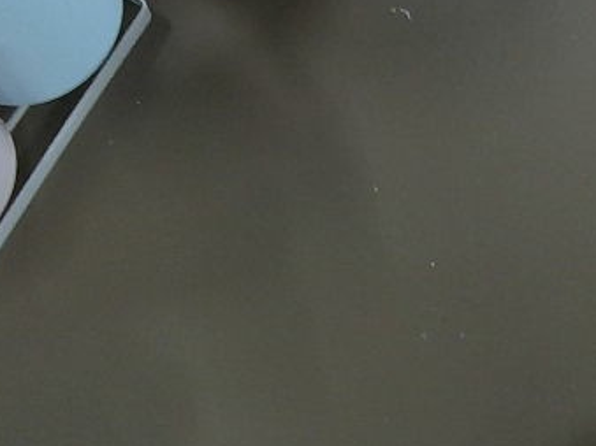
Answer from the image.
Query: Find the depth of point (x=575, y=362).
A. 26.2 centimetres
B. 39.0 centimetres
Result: B
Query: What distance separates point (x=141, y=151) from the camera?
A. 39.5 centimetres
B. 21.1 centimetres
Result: A
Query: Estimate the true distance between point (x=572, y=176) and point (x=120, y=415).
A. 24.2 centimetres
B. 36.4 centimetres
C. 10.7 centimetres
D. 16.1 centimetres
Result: A
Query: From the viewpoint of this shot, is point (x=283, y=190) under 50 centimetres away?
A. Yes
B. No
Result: A
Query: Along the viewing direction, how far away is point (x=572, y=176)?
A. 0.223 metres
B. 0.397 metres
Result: B
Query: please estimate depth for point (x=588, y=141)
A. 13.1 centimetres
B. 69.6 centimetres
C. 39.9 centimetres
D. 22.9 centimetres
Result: C
